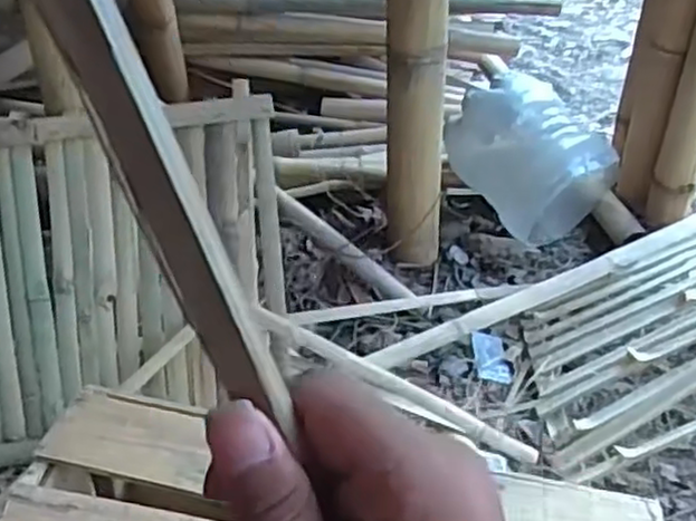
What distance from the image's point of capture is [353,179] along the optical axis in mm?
1518

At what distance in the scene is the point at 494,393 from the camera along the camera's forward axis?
4.235 feet

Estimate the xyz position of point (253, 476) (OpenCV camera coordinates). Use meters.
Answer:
(-0.025, 0.056, 0.203)

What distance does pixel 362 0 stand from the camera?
1.804 meters

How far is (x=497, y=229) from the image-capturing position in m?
1.553

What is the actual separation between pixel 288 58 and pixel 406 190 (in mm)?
599

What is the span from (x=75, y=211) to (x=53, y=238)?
0.052 meters

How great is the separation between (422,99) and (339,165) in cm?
26.7

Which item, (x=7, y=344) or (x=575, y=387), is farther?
(x=575, y=387)

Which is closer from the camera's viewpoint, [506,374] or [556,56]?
[506,374]

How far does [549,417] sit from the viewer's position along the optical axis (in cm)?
118.0

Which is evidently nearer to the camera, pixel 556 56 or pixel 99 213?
pixel 99 213

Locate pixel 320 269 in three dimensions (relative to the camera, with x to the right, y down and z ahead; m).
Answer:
(-0.052, 0.016, 1.430)

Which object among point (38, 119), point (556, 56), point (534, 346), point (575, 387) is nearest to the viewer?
point (38, 119)

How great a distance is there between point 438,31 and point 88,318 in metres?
0.703

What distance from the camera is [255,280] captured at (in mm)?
1140

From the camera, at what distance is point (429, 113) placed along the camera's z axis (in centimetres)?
133.1

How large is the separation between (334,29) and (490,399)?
0.978 meters

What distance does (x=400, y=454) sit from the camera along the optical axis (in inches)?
8.00

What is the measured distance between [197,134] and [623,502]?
27.86 inches

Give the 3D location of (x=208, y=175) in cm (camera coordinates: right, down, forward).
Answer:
(-20.2, -12.3, 111.2)

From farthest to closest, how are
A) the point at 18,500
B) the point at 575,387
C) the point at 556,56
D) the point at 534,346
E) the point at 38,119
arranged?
the point at 556,56
the point at 534,346
the point at 575,387
the point at 38,119
the point at 18,500

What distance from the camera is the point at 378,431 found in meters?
0.206
